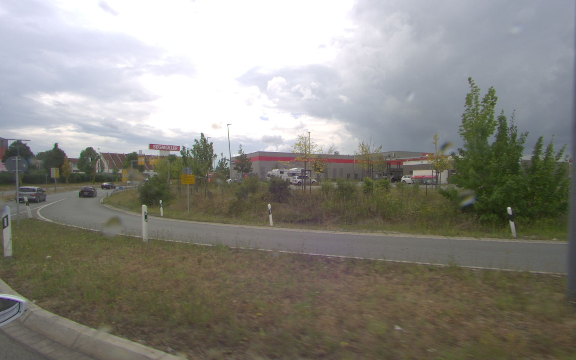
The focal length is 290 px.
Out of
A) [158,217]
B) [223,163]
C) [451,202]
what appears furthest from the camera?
[223,163]

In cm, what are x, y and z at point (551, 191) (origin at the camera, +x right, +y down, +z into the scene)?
(1144, 24, 1281)

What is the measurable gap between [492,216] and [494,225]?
70 centimetres

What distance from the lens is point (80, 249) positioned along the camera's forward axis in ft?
24.3

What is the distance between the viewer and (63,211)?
20.9 meters

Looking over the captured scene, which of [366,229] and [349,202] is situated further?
[349,202]

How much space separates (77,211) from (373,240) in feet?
71.8

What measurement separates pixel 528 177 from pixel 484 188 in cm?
181

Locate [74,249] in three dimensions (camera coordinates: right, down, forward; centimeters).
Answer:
(-496, 143, 683)

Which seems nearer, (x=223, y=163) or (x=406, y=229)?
(x=406, y=229)

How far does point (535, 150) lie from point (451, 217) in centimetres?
447

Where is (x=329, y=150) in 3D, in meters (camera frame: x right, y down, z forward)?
(3.89, -3.14, 27.51)

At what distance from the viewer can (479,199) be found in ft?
47.5

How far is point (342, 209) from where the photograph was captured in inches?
642

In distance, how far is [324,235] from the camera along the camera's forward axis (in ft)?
34.9

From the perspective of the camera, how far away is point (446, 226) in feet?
44.1

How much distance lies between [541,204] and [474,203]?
2561 mm

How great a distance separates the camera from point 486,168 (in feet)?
45.0

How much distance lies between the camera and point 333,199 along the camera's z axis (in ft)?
60.7

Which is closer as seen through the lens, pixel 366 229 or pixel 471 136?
pixel 366 229

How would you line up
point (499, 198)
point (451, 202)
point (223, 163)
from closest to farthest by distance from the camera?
point (499, 198), point (451, 202), point (223, 163)

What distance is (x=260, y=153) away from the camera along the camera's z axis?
69.8m

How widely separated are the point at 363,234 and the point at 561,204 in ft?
30.4
